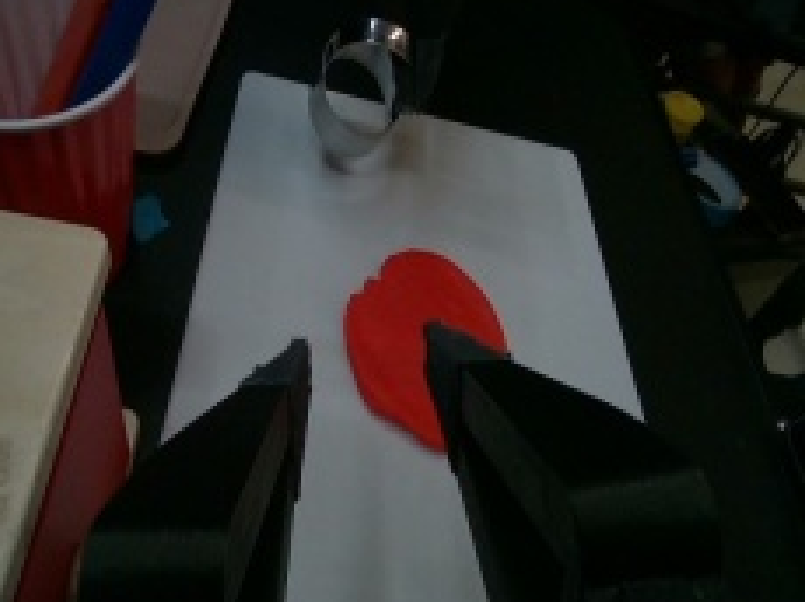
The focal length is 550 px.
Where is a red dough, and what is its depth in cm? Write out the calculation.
Pixel: (414, 288)
Edge pixels: (372, 411), (461, 272)
Size in the image = sqrt((461 - 372)**2 + (411 - 272)**2) = 165 px
Actual size ~ 9.4 cm
Depth = focal length * actual size / size in the image = 550 * 9.4 / 165 = 31.3 cm
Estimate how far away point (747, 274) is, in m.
0.696
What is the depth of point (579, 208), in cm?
40.4
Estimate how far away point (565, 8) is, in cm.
55.4
